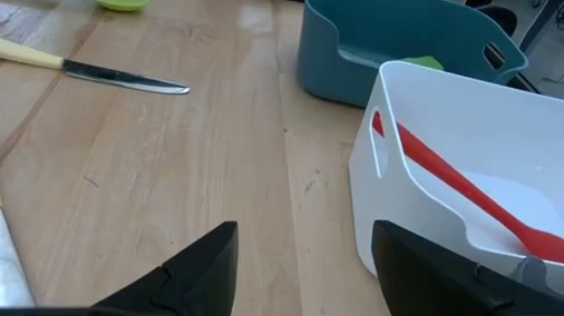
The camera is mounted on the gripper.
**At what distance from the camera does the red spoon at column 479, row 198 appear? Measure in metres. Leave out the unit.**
0.266

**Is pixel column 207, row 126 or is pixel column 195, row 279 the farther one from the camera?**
pixel column 207, row 126

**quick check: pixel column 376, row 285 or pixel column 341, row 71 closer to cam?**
pixel column 376, row 285

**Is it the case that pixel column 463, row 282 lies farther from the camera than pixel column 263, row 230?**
Nope.

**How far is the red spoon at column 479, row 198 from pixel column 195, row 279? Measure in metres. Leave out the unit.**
0.256

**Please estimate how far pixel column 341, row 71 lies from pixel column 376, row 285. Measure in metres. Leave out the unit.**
0.187

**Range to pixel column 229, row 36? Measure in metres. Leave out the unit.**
0.406

